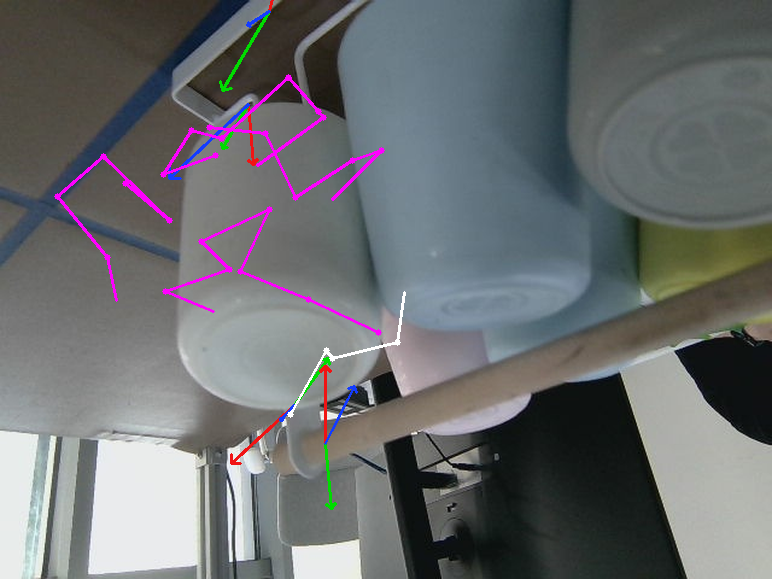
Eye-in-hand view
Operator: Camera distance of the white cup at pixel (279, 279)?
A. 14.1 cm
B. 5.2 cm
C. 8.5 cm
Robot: A.
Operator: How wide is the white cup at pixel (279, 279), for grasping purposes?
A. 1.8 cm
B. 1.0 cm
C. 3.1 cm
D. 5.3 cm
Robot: D.
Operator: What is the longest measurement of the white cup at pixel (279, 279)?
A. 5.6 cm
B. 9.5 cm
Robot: B.
